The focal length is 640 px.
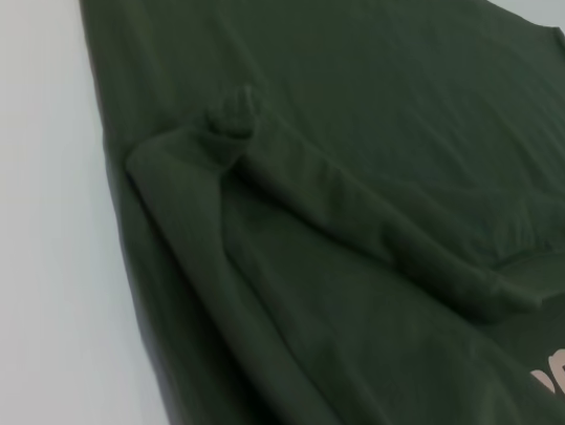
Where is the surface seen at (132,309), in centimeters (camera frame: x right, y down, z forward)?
(-4.9, 3.2, 20.8)

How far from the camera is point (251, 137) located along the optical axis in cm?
28.1

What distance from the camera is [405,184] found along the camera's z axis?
0.338 meters

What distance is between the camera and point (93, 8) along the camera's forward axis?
0.284 m

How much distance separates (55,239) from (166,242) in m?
0.040

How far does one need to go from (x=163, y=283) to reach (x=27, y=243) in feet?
0.150

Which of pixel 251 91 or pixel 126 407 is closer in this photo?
pixel 126 407

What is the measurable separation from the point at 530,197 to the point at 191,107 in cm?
23.4

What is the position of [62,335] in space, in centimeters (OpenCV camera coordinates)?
(-6.6, 3.7, 19.0)

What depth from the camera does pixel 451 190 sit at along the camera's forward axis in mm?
361

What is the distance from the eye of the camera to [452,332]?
0.943 feet

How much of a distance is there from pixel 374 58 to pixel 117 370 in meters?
0.281

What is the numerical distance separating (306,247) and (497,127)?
0.754ft

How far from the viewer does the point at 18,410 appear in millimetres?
171

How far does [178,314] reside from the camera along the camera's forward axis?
0.709 ft

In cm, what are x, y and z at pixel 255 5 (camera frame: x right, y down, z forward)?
(-1.5, -11.6, 36.4)

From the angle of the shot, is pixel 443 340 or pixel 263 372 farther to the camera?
pixel 443 340

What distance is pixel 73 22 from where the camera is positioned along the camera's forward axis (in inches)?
10.75

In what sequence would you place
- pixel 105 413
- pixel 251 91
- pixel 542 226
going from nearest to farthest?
pixel 105 413, pixel 251 91, pixel 542 226

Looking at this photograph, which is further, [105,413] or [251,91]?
[251,91]

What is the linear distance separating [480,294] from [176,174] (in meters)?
0.159

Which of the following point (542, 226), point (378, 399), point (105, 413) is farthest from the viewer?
point (542, 226)

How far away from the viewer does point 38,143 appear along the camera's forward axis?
0.740ft
